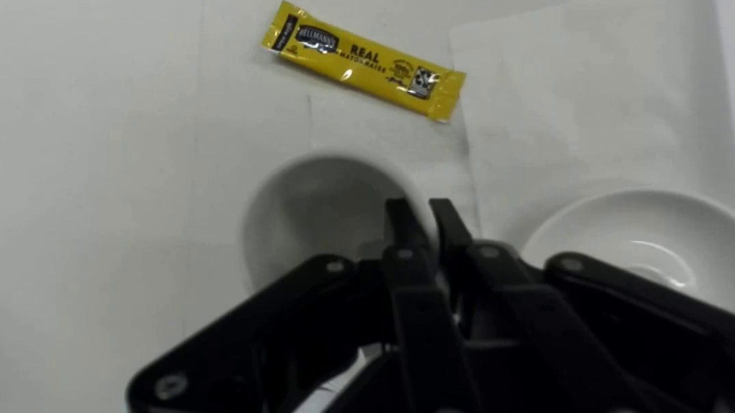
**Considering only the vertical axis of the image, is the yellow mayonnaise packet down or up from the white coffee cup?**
up

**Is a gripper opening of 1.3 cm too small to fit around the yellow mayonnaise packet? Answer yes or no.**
yes

